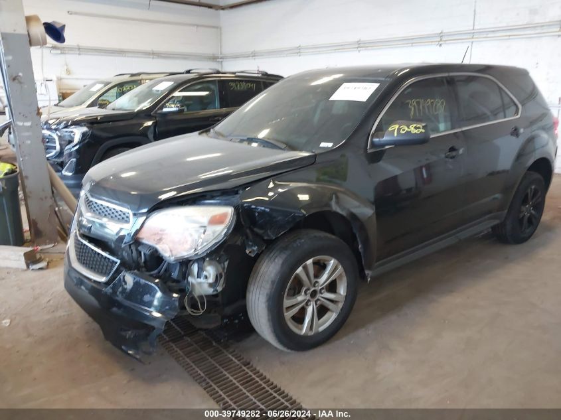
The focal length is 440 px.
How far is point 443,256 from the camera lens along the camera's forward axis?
153 inches

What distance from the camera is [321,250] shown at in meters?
2.43

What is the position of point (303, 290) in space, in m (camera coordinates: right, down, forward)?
(0.13, 0.45, 2.46)

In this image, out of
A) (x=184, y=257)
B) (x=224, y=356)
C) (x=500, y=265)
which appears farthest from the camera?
(x=500, y=265)

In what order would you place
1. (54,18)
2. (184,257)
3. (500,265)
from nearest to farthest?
1. (184,257)
2. (500,265)
3. (54,18)

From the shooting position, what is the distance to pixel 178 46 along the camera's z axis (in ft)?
43.9

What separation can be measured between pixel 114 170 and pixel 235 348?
1.26 m

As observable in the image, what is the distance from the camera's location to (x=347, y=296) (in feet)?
8.68

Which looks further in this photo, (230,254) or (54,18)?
(54,18)

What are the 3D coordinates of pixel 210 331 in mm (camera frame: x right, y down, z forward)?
(-437, 761, 2785)

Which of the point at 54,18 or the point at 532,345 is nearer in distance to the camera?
the point at 532,345

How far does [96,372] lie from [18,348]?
0.60 meters

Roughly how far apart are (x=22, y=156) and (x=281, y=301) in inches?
116

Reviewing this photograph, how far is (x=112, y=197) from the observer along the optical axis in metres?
2.31

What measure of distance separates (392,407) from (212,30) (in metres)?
13.8

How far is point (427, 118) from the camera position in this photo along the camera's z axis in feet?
9.89

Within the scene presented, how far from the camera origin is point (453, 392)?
7.44 ft

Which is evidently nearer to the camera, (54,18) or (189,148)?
(189,148)

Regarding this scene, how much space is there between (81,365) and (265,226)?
1.32 meters

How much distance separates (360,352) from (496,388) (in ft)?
2.36

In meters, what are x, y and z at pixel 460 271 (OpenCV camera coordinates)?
(1.46, 0.50, 3.61)

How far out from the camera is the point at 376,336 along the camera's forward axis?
9.02 feet

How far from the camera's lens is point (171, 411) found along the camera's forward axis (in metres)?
2.16
